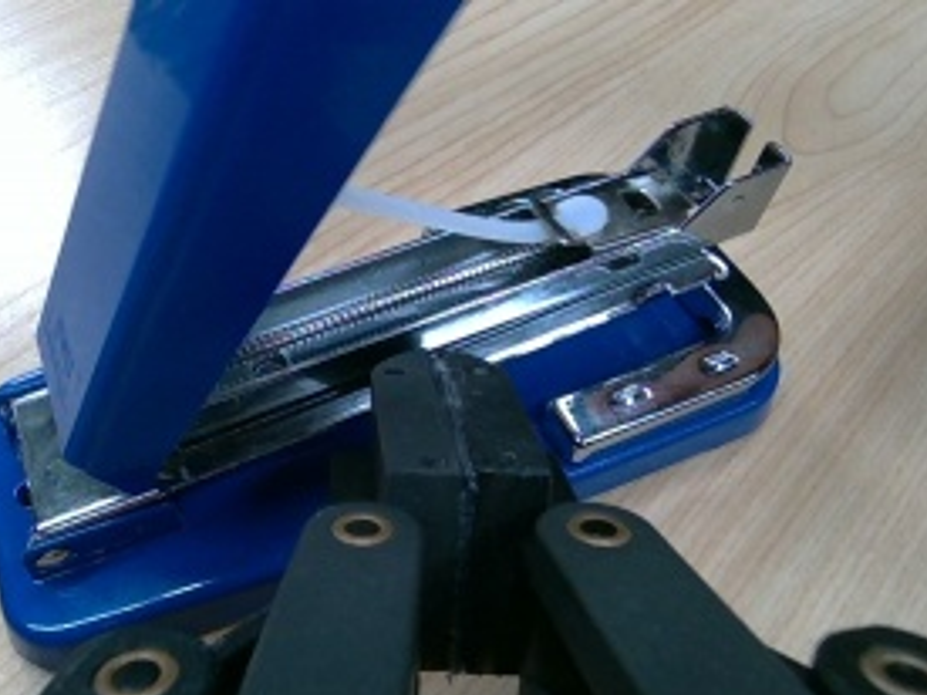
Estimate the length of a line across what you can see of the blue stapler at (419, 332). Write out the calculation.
Real size ≈ 11.5 cm
Endpoints: (38, 332), (776, 332)
Size in the image = 776 - 38 = 738 px
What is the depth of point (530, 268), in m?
0.112
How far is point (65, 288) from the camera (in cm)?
9.0
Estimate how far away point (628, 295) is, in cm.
11.6
